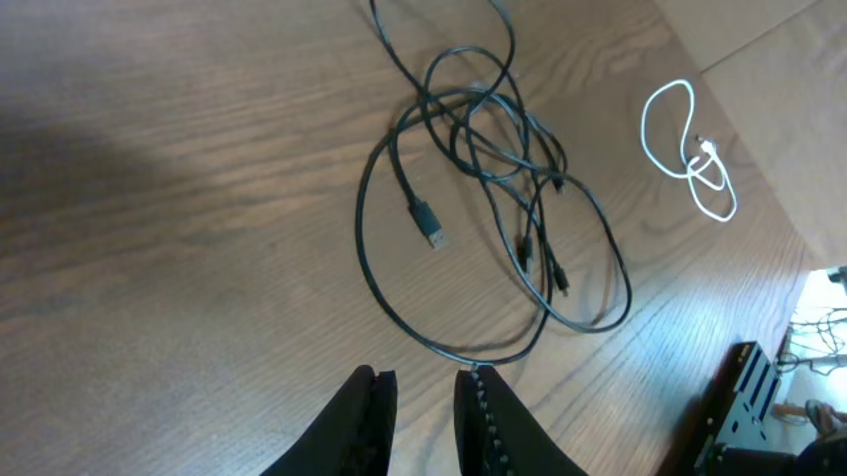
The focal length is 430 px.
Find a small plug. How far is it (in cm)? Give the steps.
Position in the image: (428, 224)
Opposite edges: (416, 203), (442, 247)
Apparent size = sqrt((442 - 416)^2 + (247 - 203)^2) = 51 px
Physical size ≈ 4.3 cm
Distance = focal length * physical size / apparent size = 430 * 4.3 / 51 = 36.3 cm
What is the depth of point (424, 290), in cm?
34.5
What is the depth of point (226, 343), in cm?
26.4
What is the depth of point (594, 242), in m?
0.468
